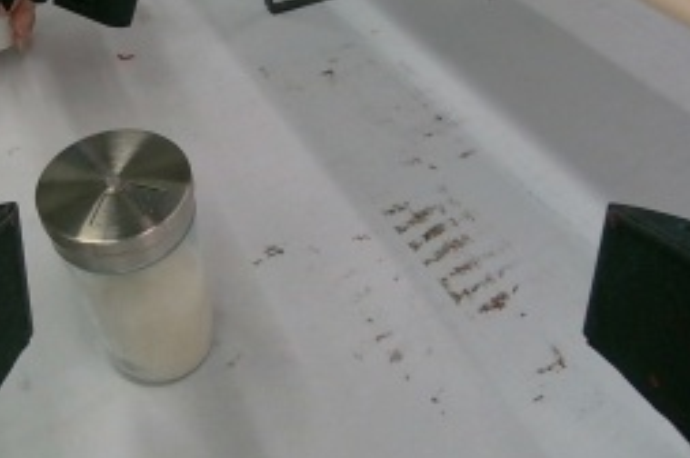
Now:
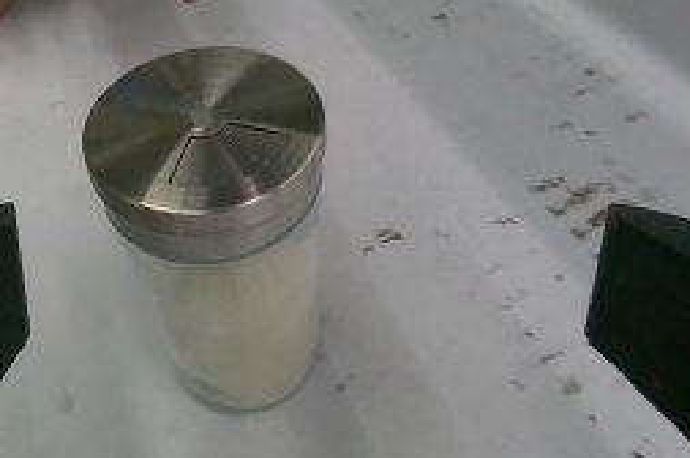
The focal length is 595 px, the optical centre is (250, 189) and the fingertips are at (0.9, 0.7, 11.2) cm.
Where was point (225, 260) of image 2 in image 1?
[131, 271]
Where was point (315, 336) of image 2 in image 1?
[210, 327]
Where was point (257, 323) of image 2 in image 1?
[159, 314]
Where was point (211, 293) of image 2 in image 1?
[125, 295]
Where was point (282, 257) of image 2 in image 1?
[171, 267]
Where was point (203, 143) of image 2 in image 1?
[114, 198]
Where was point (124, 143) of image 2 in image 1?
[62, 196]
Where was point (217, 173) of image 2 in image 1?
[124, 216]
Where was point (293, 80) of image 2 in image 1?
[171, 152]
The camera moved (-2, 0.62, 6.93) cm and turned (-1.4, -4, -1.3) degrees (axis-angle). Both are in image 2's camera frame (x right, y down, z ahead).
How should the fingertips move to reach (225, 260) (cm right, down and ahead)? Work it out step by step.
Match in image 1: (131, 271)
Lens distortion: small
Without the rotation = (131, 271) rotated by (1.4, 4, 1.3) degrees = (172, 253)
Disparity in x = 172 − 225 = -53 px
Pixels from centre = 172 − 250 = -78 px
Depth = (focal length × move right − pixels from centre × move ahead) / disparity = (595 × (-2) − (-78) × 6.93) / (-53) = (-1190 − (-540.54)) / (-53) = -649.46 / (-53) = 12.3 cm
Right of the camera = (x − centre x) × depth / focal length = (225 − 250) × 12.3 / 595 = -0.5 cm
Down from the camera = (y − centre y) × depth / focal length = (260 − 189) × 12.3 / 595 = 1.5 cm
Offset = (right, down, depth) − fingertips = (-0.5, 1.5, 12.3) − (0.9, 0.7, 11.2) = (-1.4, 0.8, 1.1) cm
Would the fingertips close on that exact spot? maybe
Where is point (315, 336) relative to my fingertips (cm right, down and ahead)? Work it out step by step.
Match in image 1: (210, 327)
Lens distortion: small
Without the rotation = (210, 327) rotated by (1.4, 4, 1.3) degrees = (249, 311)
Disparity in x = 249 − 315 = -66 px
Pixels from centre = 249 − 250 = -1 px
Depth = (focal length × move right − pixels from centre × move ahead) / disparity = (595 × (-2) − (-1) × 6.93) / (-66) = (-1190 − (-6.93)) / (-66) = -1183.07 / (-66) = 17.9 cm
Right of the camera = (x − centre x) × depth / focal length = (315 − 250) × 17.9 / 595 = 2.0 cm
Down from the camera = (y − centre y) × depth / focal length = (336 − 189) × 17.9 / 595 = 4.4 cm
Offset = (right, down, depth) − fingertips = (2.0, 4.4, 17.9) − (0.9, 0.7, 11.2) = (1.1, 3.7, 6.7) cm
Would the fingertips close on that exact spot? no
